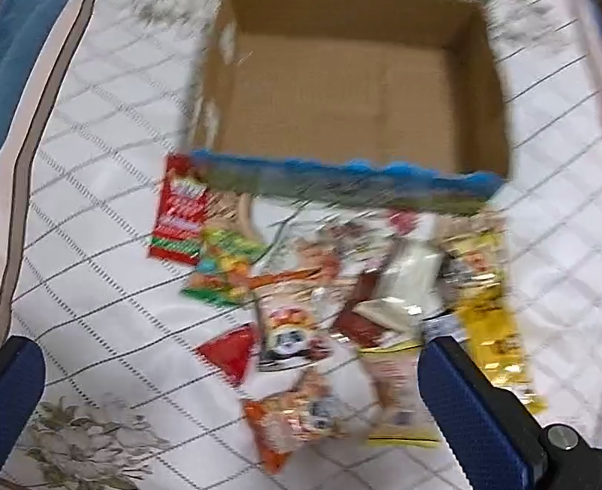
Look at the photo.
What's the range from the camera to the long yellow packet at (493,318)?

approximately 49.7 centimetres

What's the distance from my viewpoint to the white quilted mat at (92,236)?

approximately 47.9 centimetres

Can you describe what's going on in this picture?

An empty cardboard box lies open on a patterned cloth, with a pile of colourful, shiny packets next to it. Two dark blue gripper fingers reach in from the left and right edges. The picture is a little blurry.

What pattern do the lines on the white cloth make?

The lines cross diagonally to make a diamond-shaped grid.

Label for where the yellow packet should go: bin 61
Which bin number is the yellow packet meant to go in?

It should go in bin 61.

Which has the larger distance to the camera, the orange packet at (292,419) or the open cardboard box at (344,87)?

the open cardboard box

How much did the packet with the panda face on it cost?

I can't tell what it cost from the photo.

